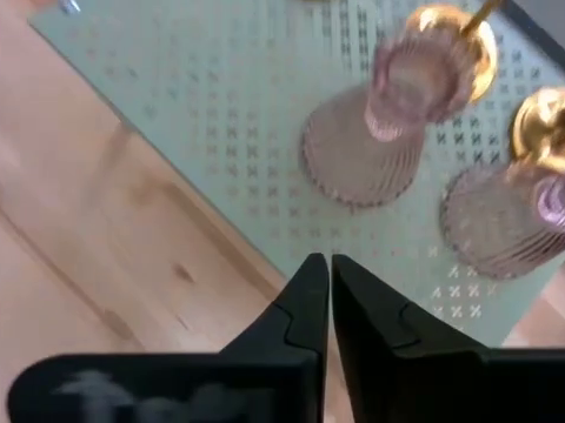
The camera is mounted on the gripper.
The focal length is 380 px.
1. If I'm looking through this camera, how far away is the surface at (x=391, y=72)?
about 14.1 centimeters
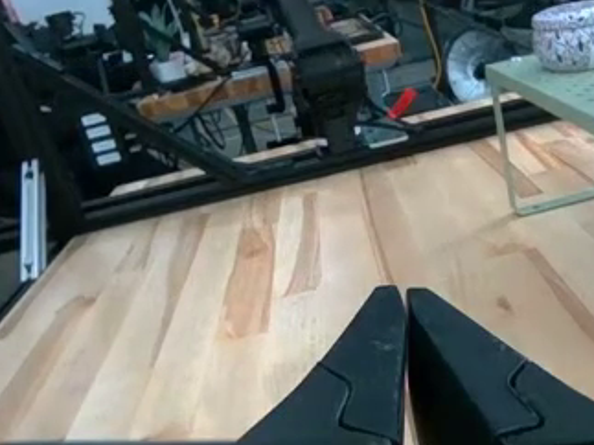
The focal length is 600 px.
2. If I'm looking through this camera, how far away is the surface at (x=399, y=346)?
about 7.9 centimeters
